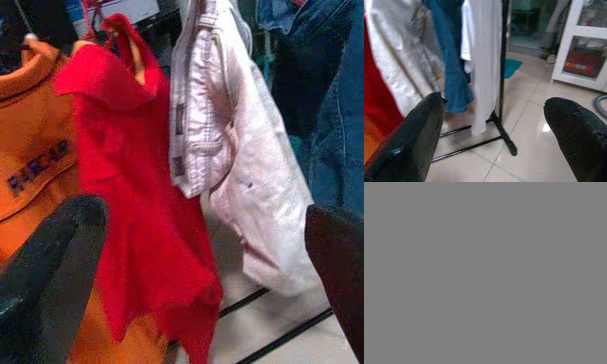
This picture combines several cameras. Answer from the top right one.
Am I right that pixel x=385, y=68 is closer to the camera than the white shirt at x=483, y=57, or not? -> Yes
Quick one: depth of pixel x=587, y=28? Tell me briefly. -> Somewhere near 96.1 centimeters.
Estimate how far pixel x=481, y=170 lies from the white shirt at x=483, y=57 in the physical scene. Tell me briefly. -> Roughly 56.6 centimeters.
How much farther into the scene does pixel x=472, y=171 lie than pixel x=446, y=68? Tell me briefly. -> About 33.1 centimeters.
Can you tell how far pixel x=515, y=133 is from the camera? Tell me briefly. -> Pixel x=515, y=133 sits about 92.0 centimeters away.
